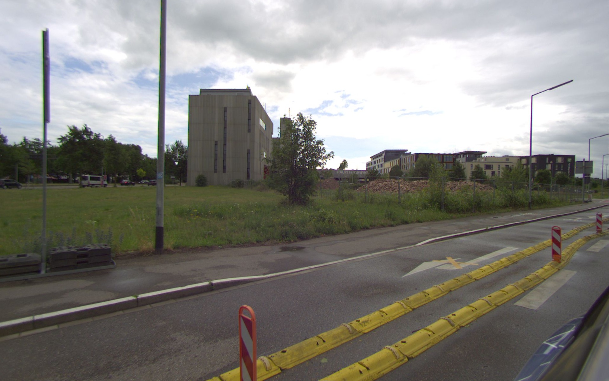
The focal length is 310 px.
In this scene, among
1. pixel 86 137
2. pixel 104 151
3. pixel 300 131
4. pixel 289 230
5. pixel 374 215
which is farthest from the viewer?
pixel 104 151

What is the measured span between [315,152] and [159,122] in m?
11.8

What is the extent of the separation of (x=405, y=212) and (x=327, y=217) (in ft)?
19.8

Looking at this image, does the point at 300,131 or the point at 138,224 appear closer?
the point at 138,224

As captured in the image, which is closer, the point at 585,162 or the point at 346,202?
the point at 346,202

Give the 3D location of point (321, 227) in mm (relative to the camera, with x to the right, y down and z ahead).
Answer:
(651, 1196, 9639)

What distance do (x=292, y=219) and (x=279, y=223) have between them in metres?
0.46

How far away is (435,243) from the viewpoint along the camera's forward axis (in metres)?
8.62

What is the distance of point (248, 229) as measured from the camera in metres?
8.93

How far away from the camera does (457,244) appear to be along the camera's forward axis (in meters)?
8.50

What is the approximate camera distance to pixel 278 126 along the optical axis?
18867mm

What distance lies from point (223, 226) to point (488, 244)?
7.63 m

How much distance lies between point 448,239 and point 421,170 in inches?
2659

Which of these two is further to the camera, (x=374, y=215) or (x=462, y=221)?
(x=462, y=221)

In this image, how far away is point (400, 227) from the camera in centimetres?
1119

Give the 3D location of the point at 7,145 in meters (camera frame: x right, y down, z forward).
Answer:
(-60.99, -8.23, 65.57)

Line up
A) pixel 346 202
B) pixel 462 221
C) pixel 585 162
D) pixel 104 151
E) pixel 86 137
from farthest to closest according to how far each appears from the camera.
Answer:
pixel 104 151 > pixel 86 137 > pixel 585 162 > pixel 346 202 > pixel 462 221

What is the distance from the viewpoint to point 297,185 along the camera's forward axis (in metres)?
17.9

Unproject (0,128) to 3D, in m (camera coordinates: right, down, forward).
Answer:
(-61.18, -11.42, 64.18)

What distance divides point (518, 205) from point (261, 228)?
71.2ft

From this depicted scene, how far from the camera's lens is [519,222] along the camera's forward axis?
14153 mm

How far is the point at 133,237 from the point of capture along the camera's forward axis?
6660 mm

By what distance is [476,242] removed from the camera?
898 cm
